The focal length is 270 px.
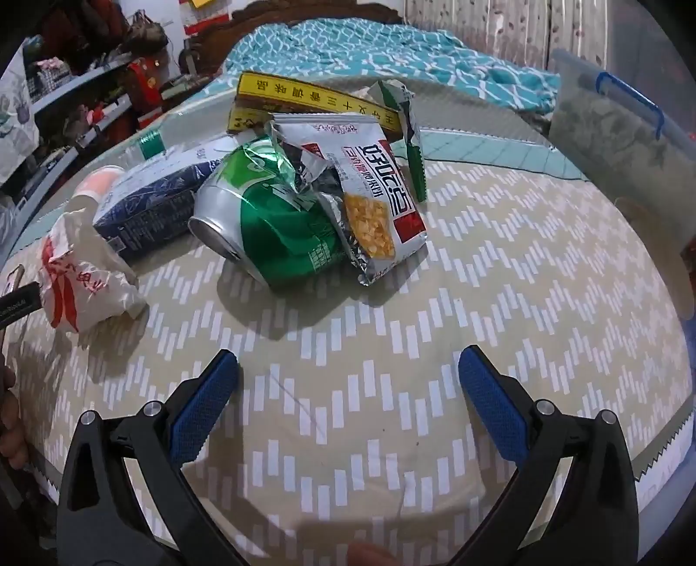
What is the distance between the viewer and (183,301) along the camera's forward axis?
0.385 ft

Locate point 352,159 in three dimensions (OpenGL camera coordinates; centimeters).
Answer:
(0.2, 5.0, -10.4)

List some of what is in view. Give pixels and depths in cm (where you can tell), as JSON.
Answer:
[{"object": "crushed green can", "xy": [269, 221], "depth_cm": 8.4}, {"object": "white bag", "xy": [83, 270]}, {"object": "clear storage bin", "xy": [631, 152]}, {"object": "blue carton", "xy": [161, 196]}, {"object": "snack packet", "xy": [369, 192], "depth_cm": 10.7}, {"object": "yellow box", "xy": [305, 96]}]

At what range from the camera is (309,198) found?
93 mm

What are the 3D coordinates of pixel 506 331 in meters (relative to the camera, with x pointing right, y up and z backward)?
(0.071, -0.023, -0.103)

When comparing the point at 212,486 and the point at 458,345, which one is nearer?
the point at 212,486

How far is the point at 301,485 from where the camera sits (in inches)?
2.82

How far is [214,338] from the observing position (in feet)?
0.35

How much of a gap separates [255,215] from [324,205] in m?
0.03

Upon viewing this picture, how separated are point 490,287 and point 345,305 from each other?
0.232 ft

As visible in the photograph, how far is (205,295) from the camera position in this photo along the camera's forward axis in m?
0.12

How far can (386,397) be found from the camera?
0.298 feet

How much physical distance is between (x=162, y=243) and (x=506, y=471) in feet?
0.72

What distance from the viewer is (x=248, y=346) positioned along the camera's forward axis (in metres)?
0.10

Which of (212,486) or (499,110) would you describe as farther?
(499,110)

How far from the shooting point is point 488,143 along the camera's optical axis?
22.7cm

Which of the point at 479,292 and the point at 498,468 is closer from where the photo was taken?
the point at 498,468

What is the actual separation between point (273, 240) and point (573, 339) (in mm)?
146
